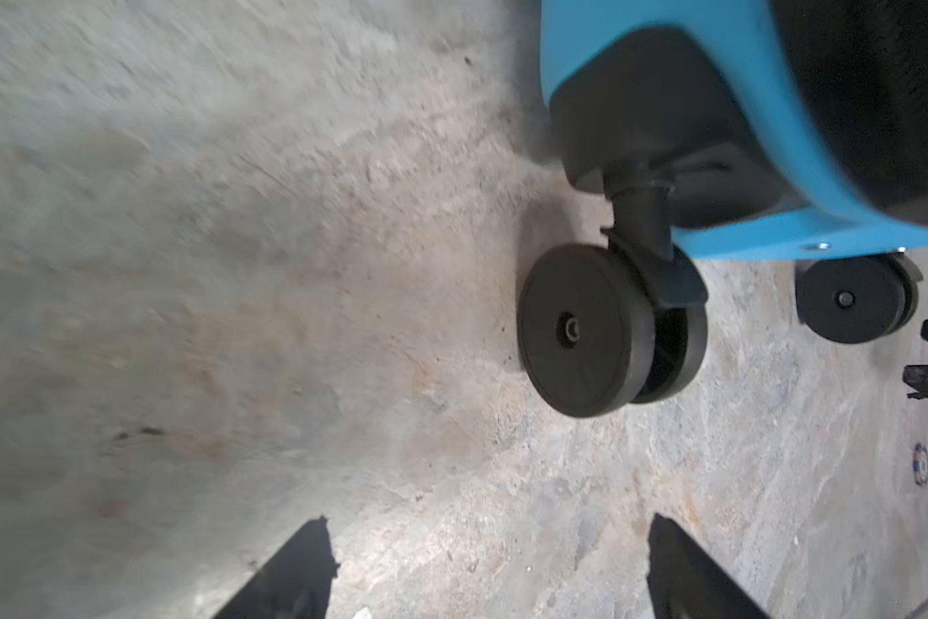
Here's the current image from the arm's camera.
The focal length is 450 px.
**Does the point seen at (897, 34) lie left or right of the jaws?**
Right

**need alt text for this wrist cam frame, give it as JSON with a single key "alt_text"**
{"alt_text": "Blue and black object on black caster wheels standing on a mottled grey-brown floor, with two dark gripper fingertips at the bottom edge"}

**Would moving the gripper 60 millimetres in its pointing direction leave it still before the point seen at (897, 34)? Return a boolean.**
False

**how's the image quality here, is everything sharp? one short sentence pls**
No, it's a bit soft overall, with the gripper fingertips at the bottom looking blurry.

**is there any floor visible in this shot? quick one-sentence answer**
Yes, a mottled grey-brown floor fills most of the view.

